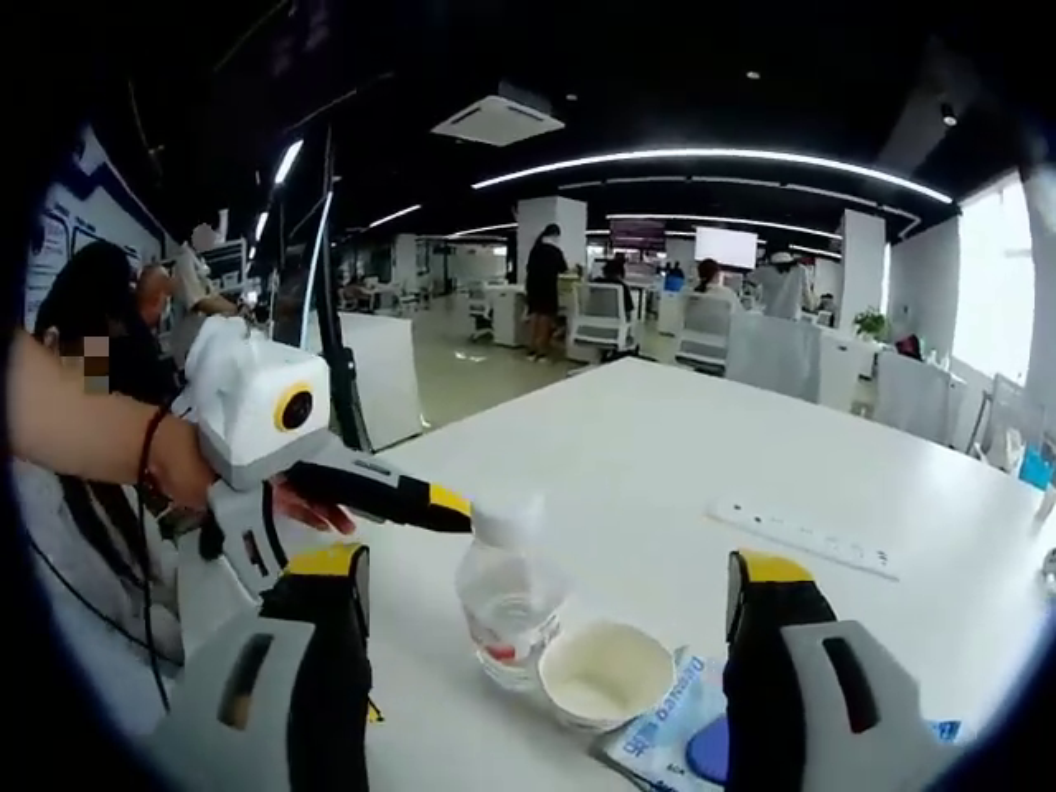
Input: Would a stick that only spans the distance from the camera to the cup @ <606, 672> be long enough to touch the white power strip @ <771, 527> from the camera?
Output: no
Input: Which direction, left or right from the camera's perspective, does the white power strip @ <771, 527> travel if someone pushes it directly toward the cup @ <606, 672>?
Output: left
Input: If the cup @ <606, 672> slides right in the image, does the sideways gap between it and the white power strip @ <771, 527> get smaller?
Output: yes
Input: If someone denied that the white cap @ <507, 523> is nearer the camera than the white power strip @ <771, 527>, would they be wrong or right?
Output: wrong
